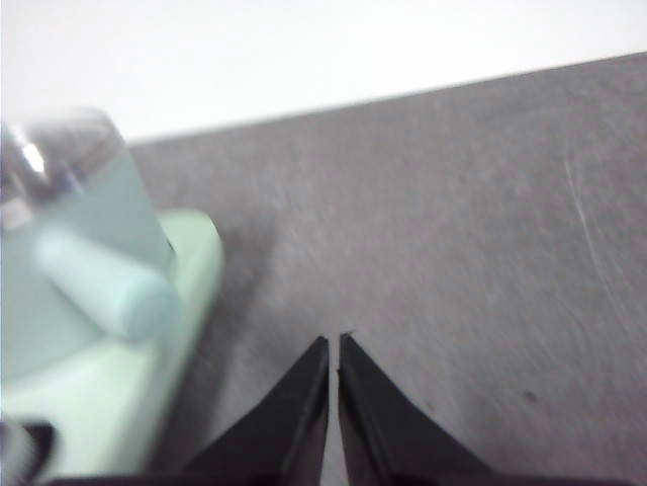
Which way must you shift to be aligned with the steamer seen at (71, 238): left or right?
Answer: left
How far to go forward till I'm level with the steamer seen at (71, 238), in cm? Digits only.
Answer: 11.2
